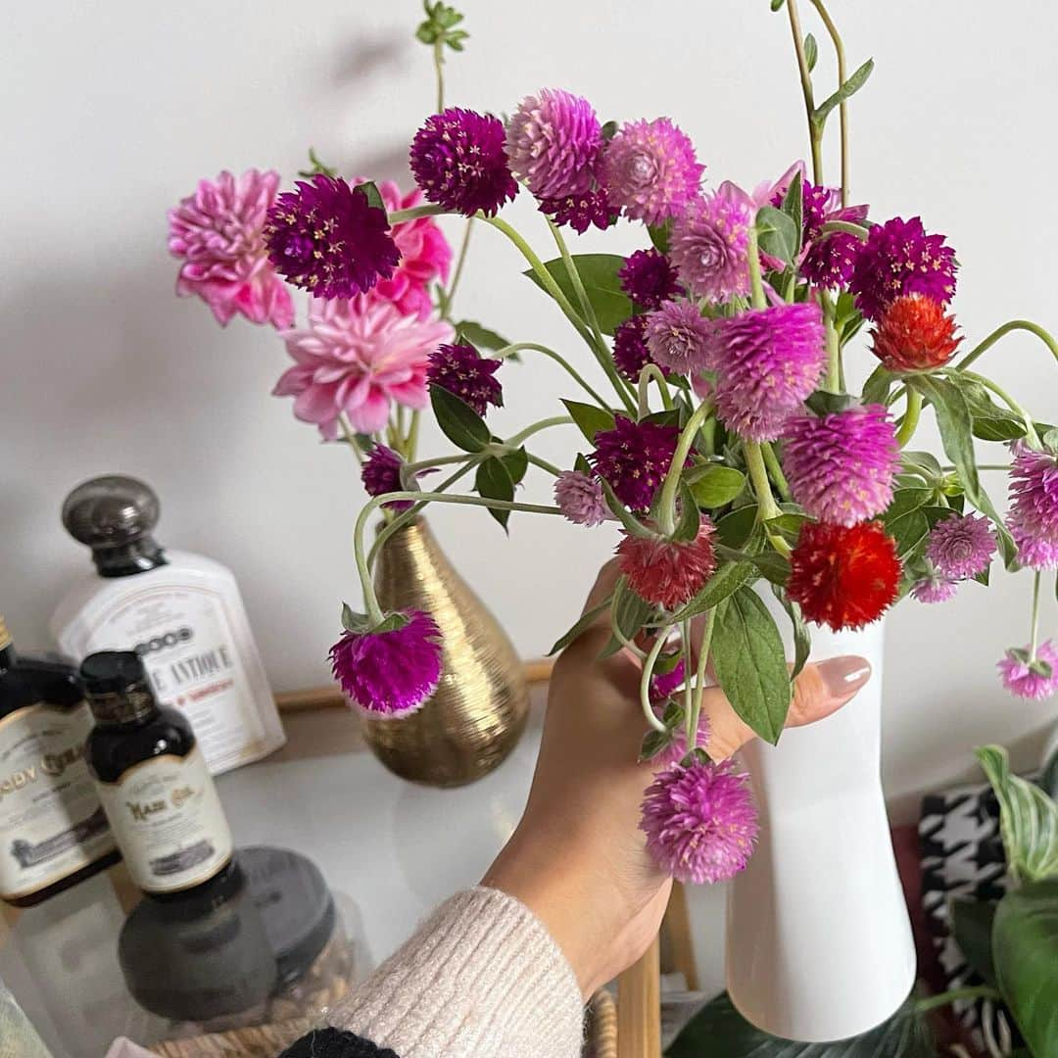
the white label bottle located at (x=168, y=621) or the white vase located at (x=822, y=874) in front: white vase
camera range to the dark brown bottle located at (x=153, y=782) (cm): 85.7
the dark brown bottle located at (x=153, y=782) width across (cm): 6.1
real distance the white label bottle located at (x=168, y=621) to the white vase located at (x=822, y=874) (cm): 42.0
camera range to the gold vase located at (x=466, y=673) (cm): 89.7
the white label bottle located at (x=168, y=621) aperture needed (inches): 4.2
